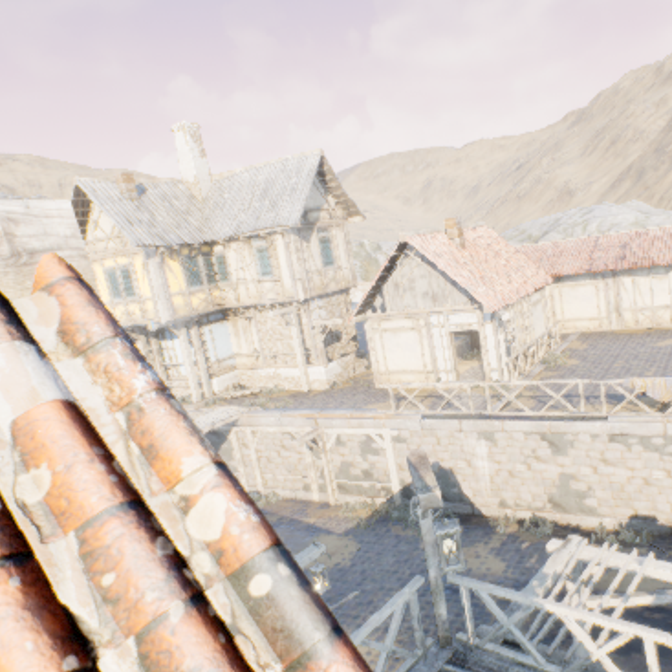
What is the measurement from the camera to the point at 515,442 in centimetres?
1722

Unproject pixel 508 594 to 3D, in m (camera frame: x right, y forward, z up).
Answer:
(2.25, 7.30, -3.36)

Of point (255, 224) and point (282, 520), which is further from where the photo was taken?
point (255, 224)

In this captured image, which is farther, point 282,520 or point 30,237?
point 282,520

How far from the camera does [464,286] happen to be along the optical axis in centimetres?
1999

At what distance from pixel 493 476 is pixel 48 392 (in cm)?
1809

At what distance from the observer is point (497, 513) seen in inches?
709

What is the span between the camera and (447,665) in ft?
25.9

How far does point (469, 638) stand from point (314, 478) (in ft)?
47.8

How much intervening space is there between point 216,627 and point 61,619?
24cm

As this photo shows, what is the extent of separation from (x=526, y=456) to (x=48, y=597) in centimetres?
1755

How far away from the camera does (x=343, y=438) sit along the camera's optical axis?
2116 cm

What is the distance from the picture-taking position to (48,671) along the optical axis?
939 millimetres

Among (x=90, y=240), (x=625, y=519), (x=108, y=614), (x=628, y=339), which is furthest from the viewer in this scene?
(x=90, y=240)

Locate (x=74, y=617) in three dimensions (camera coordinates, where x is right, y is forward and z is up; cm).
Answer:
(-42, 105, -47)

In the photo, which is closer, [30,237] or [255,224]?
[30,237]

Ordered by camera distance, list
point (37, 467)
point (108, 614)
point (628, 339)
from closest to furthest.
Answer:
point (108, 614), point (37, 467), point (628, 339)

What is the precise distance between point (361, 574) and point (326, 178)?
16684mm

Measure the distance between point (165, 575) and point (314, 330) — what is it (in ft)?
80.7

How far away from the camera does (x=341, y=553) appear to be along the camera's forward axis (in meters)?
18.2

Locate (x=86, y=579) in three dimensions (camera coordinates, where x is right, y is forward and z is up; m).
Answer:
(-0.42, 1.10, -0.42)

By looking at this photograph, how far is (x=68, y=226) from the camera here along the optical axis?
1.62 m

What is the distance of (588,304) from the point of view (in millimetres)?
27068
